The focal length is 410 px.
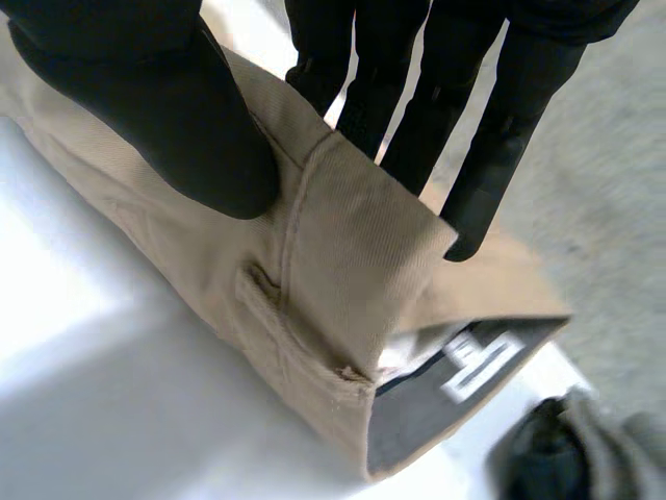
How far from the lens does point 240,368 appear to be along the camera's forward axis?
0.207 meters

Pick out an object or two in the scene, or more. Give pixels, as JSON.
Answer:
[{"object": "label", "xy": [480, 366]}, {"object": "waistband", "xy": [344, 260]}]

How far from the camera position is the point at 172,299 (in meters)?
0.203

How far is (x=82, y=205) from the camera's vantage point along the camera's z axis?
0.653 ft

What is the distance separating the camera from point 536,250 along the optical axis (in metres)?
0.592

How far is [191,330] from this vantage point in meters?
0.201
